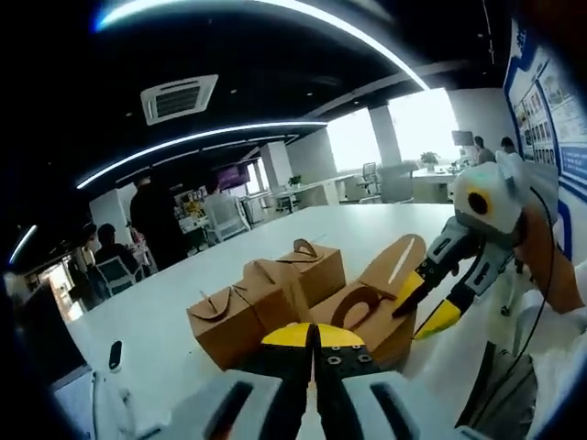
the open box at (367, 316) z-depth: 0.187 m
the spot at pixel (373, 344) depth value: 0.152 m
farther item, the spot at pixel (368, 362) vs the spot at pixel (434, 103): the spot at pixel (434, 103)
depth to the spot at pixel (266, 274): 0.300 m
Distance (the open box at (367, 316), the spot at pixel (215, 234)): 2.498 m
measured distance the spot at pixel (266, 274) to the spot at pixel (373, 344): 0.199 m
